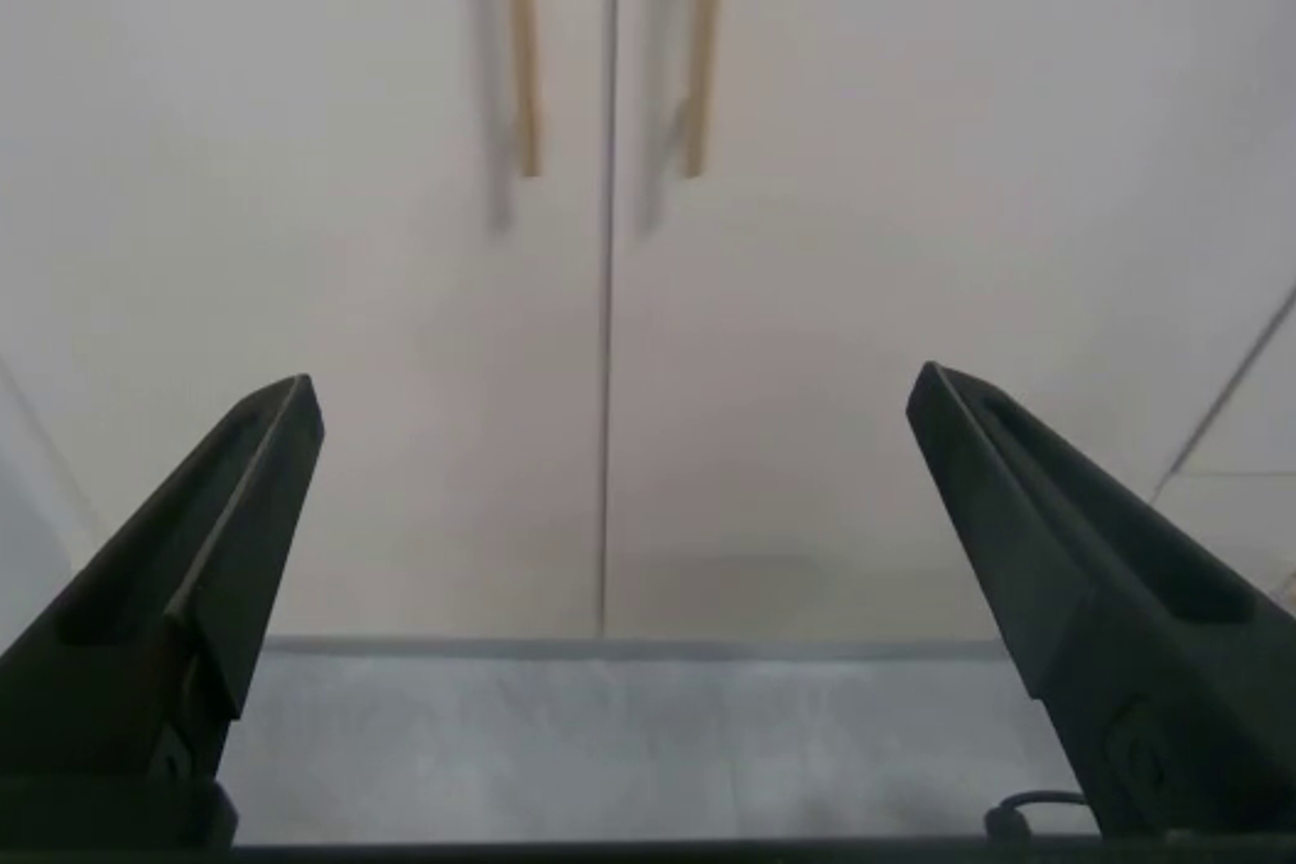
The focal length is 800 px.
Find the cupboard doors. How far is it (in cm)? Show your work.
Position in the image: (884, 349)
Edges: (614, 311), (1277, 311)
Span in the image = 1277 - 614 = 663 px
Actual span ~ 40.8 cm
Depth = focal length * actual span / span in the image = 800 * 40.8 / 663 = 49.2 cm
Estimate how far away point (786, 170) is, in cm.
42.6
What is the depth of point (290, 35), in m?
0.384
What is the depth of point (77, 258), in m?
0.473
